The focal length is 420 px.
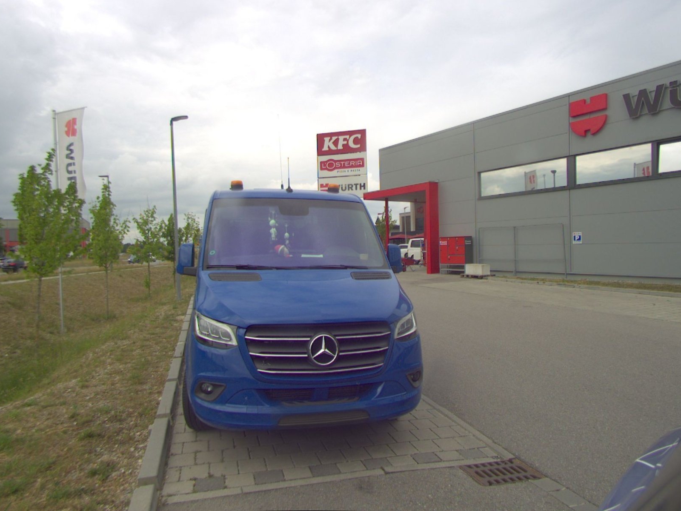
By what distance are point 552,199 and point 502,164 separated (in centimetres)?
257

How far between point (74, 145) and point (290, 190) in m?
13.8

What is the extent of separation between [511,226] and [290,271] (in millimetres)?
16406

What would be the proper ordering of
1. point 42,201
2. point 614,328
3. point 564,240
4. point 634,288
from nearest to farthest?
point 614,328, point 42,201, point 634,288, point 564,240

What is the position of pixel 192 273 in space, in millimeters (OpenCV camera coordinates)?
(-1410, 166, 3926)

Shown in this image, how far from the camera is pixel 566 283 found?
545 inches

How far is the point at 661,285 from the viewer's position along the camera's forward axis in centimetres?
1199

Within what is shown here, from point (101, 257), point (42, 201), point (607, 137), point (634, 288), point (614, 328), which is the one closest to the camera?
point (614, 328)

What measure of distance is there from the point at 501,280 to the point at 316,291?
13899 mm

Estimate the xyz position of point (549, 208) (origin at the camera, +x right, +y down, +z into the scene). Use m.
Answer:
(7.99, -1.74, 16.91)

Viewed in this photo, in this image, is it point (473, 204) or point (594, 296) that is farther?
point (473, 204)

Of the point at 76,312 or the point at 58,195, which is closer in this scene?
the point at 58,195

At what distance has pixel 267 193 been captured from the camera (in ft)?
14.5

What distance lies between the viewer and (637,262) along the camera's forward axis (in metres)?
14.7

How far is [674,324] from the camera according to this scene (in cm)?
757

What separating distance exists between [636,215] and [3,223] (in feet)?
56.7

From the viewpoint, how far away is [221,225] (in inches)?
189

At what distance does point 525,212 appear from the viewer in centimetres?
1772

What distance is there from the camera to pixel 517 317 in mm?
8767

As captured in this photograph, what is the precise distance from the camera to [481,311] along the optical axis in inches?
373

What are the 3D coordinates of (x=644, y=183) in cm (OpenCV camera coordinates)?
(982, -225, 1444)

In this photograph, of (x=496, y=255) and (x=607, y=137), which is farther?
(x=496, y=255)

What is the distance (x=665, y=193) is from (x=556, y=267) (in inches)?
162
